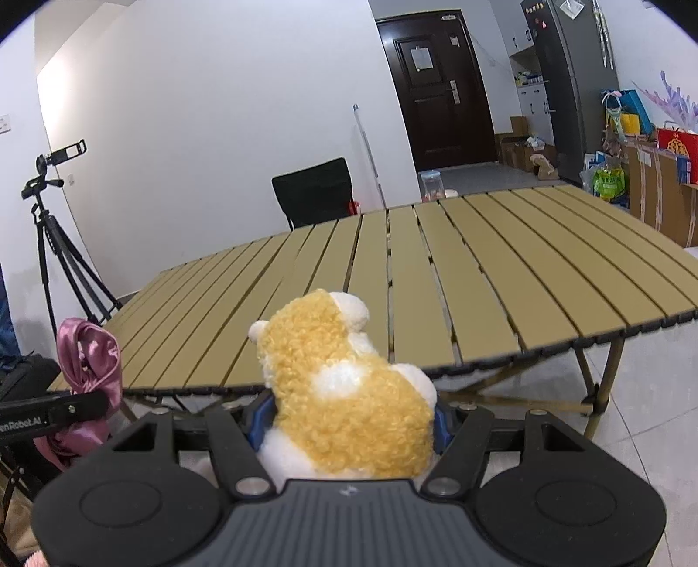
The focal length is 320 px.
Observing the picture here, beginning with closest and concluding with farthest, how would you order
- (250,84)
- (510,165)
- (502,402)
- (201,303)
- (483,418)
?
(483,418) → (502,402) → (201,303) → (250,84) → (510,165)

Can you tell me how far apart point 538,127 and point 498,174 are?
2.828ft

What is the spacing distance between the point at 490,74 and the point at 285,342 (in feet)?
14.492

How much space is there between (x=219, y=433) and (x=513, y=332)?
27.0cm

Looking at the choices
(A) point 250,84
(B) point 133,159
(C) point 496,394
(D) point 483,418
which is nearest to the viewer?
(D) point 483,418

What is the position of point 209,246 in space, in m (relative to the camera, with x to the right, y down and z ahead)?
(-0.999, -0.492, 2.107)

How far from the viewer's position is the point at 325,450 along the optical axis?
0.305 feet

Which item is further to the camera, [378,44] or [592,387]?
[378,44]

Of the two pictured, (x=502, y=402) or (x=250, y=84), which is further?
(x=250, y=84)

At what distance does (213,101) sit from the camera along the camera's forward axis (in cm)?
155.6

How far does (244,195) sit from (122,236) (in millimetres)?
1216

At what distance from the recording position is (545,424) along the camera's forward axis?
0.250 feet

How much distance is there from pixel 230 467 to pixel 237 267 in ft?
2.107

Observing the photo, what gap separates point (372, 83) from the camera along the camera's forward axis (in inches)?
57.37

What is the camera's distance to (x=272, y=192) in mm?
1867

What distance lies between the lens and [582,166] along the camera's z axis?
6.211 feet

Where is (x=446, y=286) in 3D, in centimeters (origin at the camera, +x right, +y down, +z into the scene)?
(11.3, -3.4, 36.8)

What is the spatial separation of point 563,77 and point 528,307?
2.739 metres

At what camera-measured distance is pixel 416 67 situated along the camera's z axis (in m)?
3.004

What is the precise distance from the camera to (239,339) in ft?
1.277

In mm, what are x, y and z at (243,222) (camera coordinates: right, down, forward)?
(-704, -614, 1989)

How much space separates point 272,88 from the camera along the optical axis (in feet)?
4.953

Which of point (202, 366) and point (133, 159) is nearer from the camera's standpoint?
point (202, 366)
